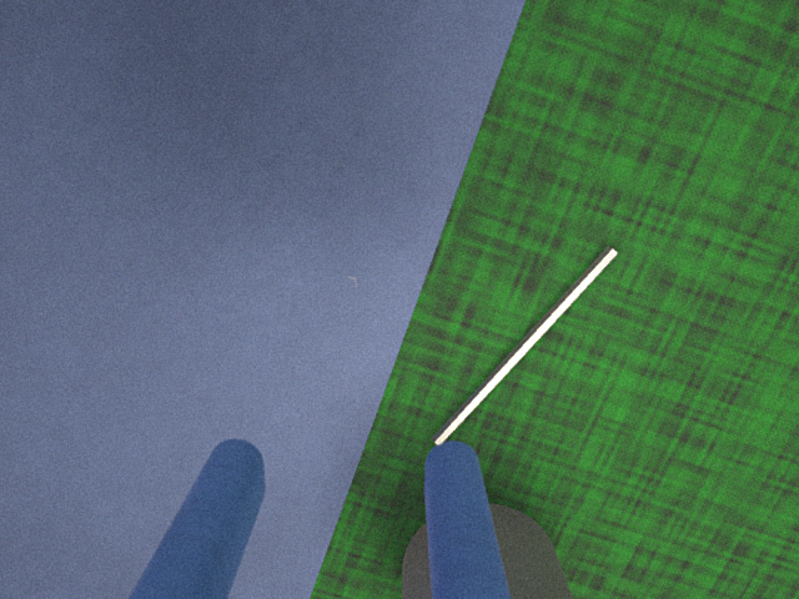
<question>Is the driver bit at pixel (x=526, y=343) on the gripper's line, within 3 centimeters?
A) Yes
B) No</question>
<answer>B)</answer>
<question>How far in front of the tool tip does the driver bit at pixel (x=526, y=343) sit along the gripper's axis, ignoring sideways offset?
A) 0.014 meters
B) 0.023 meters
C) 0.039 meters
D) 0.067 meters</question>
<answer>D)</answer>
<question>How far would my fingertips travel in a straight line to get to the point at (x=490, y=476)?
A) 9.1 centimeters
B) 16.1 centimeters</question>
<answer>A)</answer>
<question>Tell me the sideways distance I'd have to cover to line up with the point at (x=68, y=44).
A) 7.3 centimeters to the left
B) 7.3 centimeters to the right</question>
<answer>A)</answer>
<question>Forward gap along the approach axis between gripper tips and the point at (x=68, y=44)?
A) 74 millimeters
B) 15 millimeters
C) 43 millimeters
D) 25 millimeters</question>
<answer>A)</answer>
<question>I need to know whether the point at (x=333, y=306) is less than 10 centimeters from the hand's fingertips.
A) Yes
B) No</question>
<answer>A)</answer>
